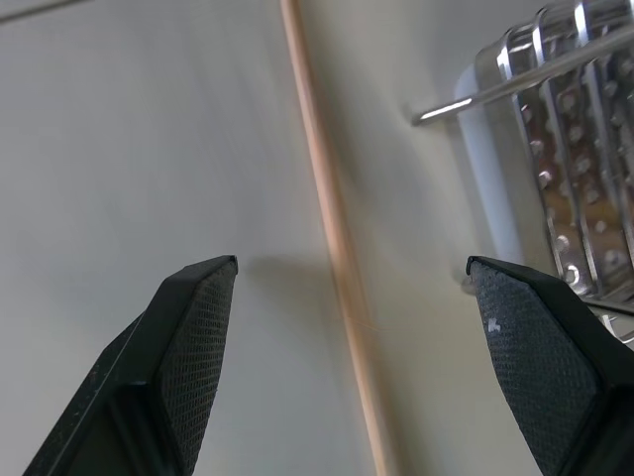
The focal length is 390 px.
Depth estimate for pixel (82, 244), please. In mm, please. Answer: around 99 millimeters
Can you tell me whether pixel (99, 280) or pixel (414, 336) is closer to the camera? Answer: pixel (99, 280)
What's the camera depth reading for pixel (385, 238), in mm? Answer: around 120 millimeters
Is pixel (184, 81) more remote from the camera than pixel (468, 79)? Answer: no
If I'm looking through this camera, how far away is pixel (422, 377), in mm? Answer: around 119 millimeters
Straight-line distance, pixel (414, 336) to pixel (422, 377), in mm? Answer: around 13 millimeters
